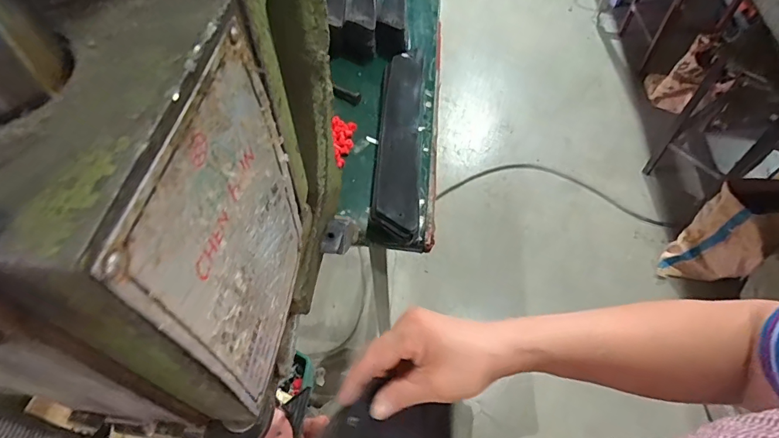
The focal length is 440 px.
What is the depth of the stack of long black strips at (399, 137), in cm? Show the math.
Endpoints: (402, 53), (399, 241)
Physical size ≈ 30.6 cm
Apparent size = sqrt((402 - 399)^2 + (241 - 53)^2) = 188 px
Distance from the camera = focal length * physical size / apparent size = 440 * 30.6 / 188 = 71.6 cm
